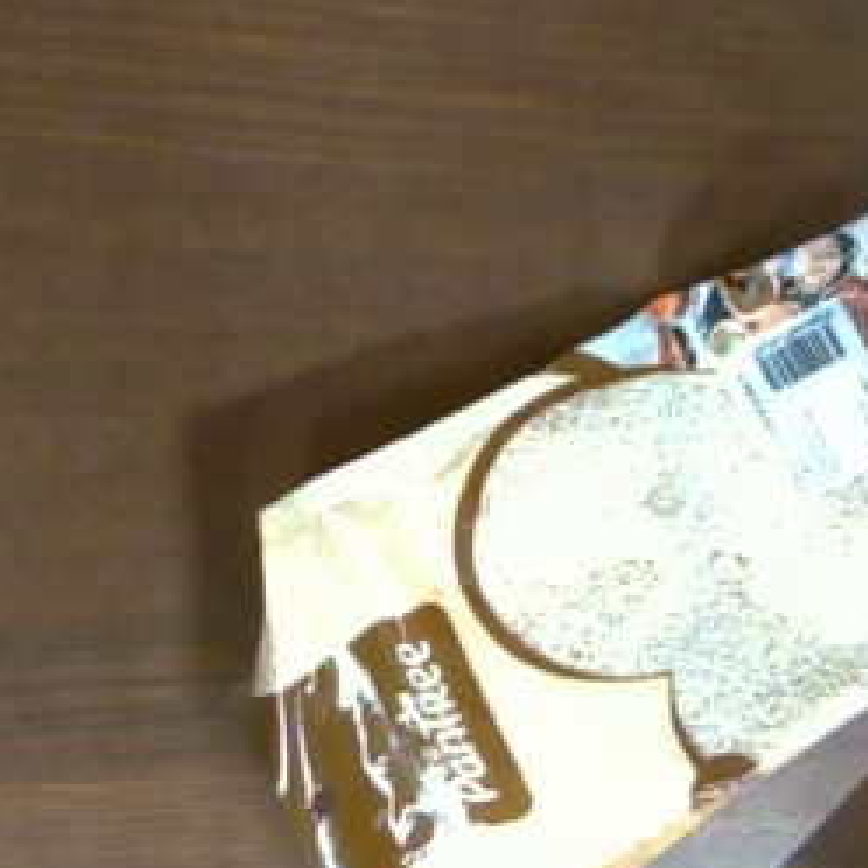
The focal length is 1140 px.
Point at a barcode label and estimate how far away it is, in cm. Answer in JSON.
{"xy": [810, 348], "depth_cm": 33.2}
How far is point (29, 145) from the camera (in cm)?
31.1
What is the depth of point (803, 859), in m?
0.358
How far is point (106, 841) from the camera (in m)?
0.324
